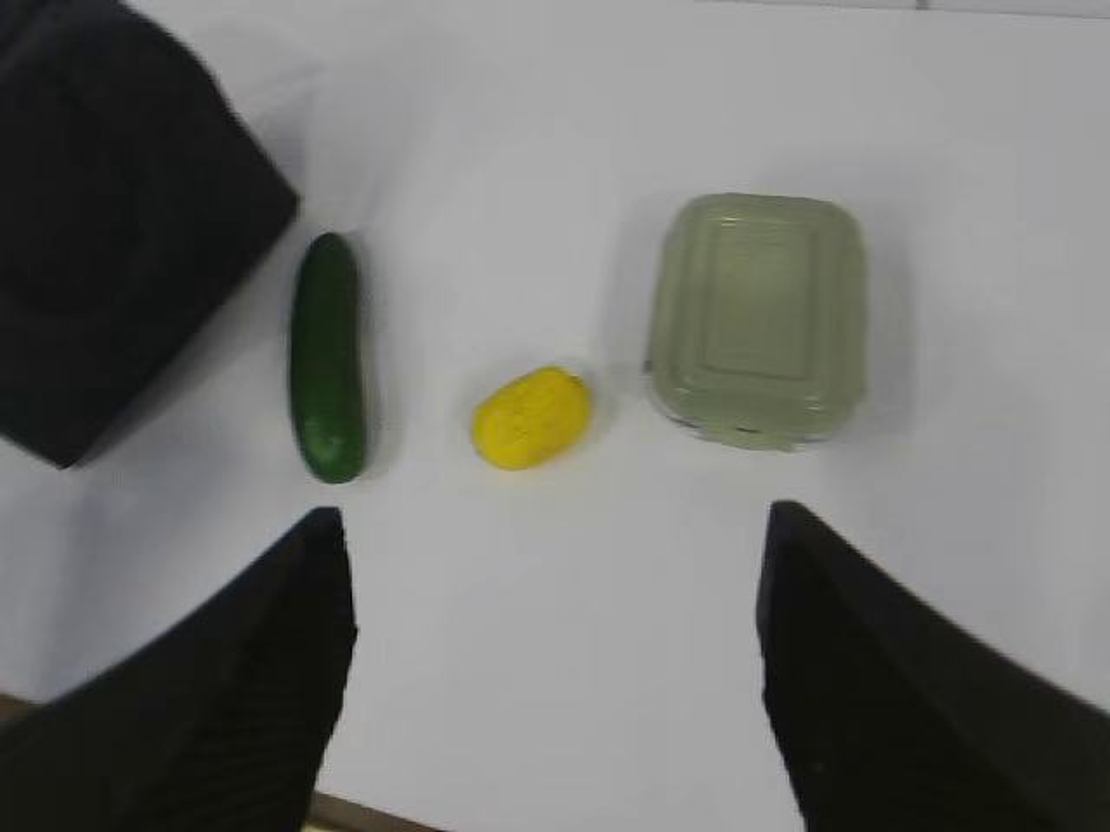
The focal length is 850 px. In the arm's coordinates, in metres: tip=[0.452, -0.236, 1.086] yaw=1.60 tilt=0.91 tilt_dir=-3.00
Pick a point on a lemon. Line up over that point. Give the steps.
Lemon: pixel (533, 418)
Where the gripper would land: (637, 741)
Offset right in the image ≈ -0.044 m
Offset up in the image ≈ 0.153 m
Image right, in the arm's axes = (cos(yaw), sin(yaw)) = (cos(1.60), sin(1.60)) = (-0.029, 1.000)
Image up, in the arm's axes = (-sin(yaw), cos(yaw)) = (-1.000, -0.029)
Move = offset right · image right + offset up · image up = -0.044 · (-0.029, 1.000) + 0.153 · (-1.000, -0.029) = (-0.152, -0.048) m
Goal = tip + move = (0.452, -0.236) + (-0.152, -0.048) = (0.300, -0.284) m
Length of the move = √((-0.152)² + (-0.048)²) = 0.159 m
Lined up before moving (within 0.02 m)? 0.159 ≥ 0.02, so no
